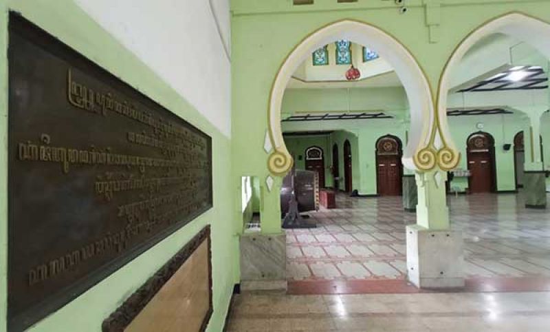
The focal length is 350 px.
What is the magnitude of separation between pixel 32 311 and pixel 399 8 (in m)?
4.40

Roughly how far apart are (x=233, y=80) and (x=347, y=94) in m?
6.33

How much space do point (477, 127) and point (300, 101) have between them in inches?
406

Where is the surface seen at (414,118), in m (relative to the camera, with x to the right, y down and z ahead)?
(1.71, -0.58, 4.22)

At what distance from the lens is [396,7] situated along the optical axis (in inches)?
157

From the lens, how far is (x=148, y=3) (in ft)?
4.08

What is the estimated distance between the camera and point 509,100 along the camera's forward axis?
10.9 metres

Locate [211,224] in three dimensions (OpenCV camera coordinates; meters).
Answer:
(-0.45, 0.42, 2.46)

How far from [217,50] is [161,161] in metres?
1.95

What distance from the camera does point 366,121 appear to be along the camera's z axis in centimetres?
1541

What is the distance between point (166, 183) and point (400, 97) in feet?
31.8

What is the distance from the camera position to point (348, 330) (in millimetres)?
2996

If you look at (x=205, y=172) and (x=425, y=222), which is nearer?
(x=205, y=172)

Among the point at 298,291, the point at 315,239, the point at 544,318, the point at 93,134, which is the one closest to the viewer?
the point at 93,134

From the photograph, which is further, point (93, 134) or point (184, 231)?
point (184, 231)

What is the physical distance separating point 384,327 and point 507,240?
15.7ft

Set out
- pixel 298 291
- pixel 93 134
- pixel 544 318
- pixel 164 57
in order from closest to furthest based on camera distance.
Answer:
pixel 93 134, pixel 164 57, pixel 544 318, pixel 298 291

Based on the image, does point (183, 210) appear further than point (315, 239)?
No

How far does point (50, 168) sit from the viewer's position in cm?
64

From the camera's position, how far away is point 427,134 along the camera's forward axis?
401cm

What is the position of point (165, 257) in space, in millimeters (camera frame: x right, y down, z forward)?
(-429, 359, 1353)

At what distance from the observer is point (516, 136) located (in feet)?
51.8

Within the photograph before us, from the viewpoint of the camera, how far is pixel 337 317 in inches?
129
